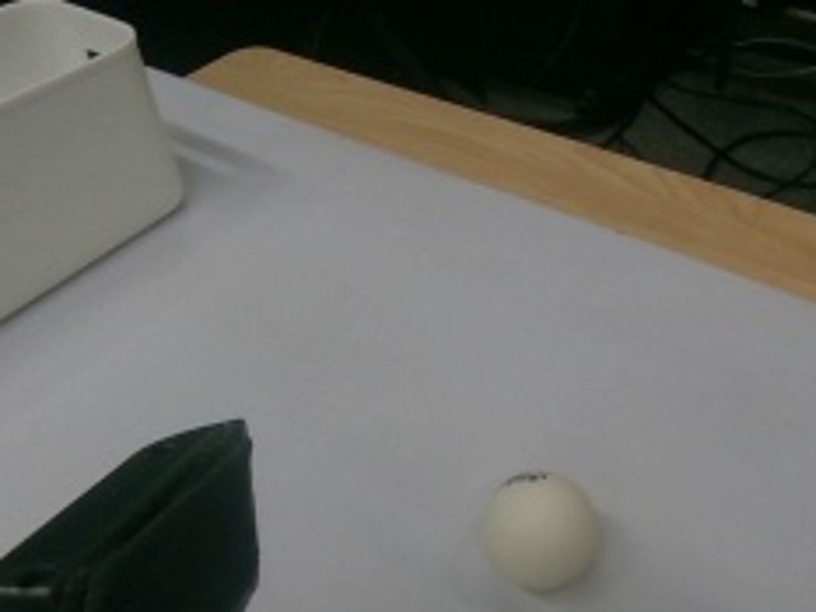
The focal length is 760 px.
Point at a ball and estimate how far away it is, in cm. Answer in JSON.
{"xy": [544, 533], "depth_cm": 24.6}
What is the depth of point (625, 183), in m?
0.468
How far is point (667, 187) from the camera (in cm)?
46.4
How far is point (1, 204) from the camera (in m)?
0.345
